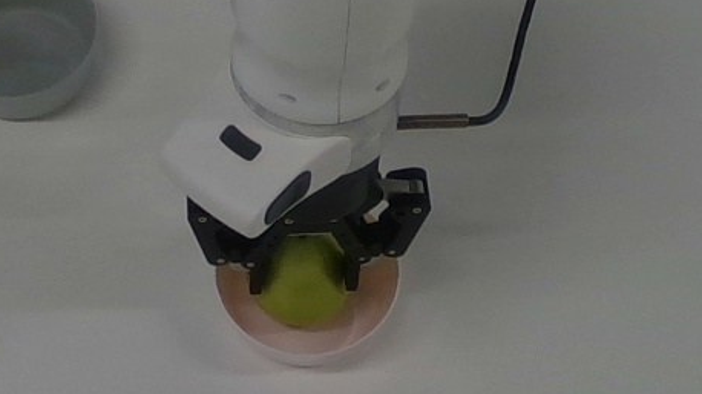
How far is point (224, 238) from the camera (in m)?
0.818
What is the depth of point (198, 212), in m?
0.770
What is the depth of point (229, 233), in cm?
82.1
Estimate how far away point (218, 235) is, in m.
0.791
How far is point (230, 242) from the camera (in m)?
0.818
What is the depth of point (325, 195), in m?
0.718
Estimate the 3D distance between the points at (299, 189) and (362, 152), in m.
0.039
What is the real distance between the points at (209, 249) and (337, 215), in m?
0.102
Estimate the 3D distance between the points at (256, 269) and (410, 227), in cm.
10.0
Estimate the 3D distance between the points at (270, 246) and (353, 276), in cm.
7.4
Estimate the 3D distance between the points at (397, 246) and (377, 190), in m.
0.058
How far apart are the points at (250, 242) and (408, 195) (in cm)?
9.9
